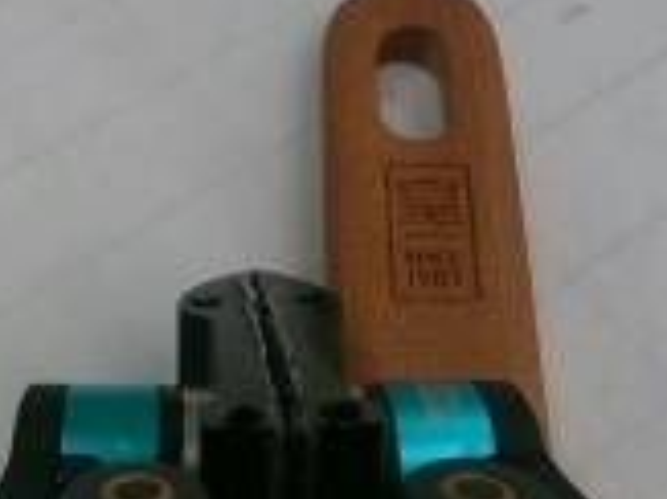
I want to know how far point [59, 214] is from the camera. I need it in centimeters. 12.3 cm
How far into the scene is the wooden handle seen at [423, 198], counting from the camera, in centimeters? 11.9 cm
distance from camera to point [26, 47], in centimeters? 13.8 cm
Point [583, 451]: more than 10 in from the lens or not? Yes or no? No
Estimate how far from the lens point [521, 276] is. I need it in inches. 4.5 in
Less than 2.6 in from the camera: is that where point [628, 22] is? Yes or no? No
